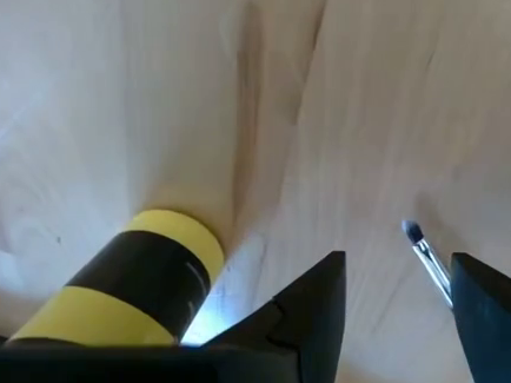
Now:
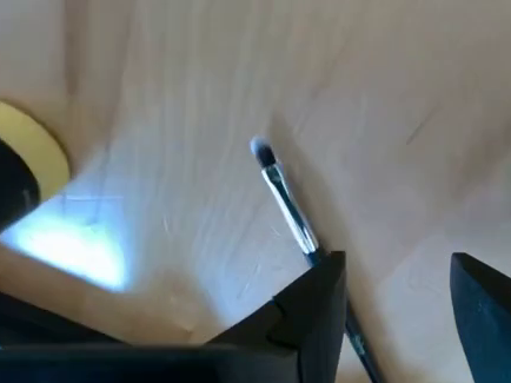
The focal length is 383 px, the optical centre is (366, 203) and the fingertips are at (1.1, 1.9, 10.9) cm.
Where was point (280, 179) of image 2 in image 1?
[427, 250]
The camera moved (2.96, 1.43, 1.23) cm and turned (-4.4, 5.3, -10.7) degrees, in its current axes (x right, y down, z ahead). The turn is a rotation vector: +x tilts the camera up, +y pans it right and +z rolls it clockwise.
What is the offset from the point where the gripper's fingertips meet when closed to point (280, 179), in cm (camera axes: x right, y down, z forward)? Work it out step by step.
Match in image 1: (427, 250)
Lens distortion: small
Corrected for the turn = (427, 250) rotated by (4.4, -5.3, 10.7) degrees = (384, 227)
Disparity in x = 384 − 280 = 104 px
Pixels from centre = 384 − 366 = 18 px
Depth = (focal length × move right − pixels from centre × move ahead) / disparity = (383 × 2.96 − 18 × 1.23) / 104 = (1133.68 − 22.14) / 104 = 1111.54 / 104 = 10.7 cm
Right of the camera = (x − centre x) × depth / focal length = (280 − 366) × 10.7 / 383 = -2.4 cm
Down from the camera = (y − centre y) × depth / focal length = (179 − 203) × 10.7 / 383 = -0.7 cm
From the fingertips = (right, down, depth) − fingertips = (-2.4, -0.7, 10.7) − (1.1, 1.9, 10.9) = (-3.5, -2.6, -0.2) cm
Would closing now pinch that exact spot? no
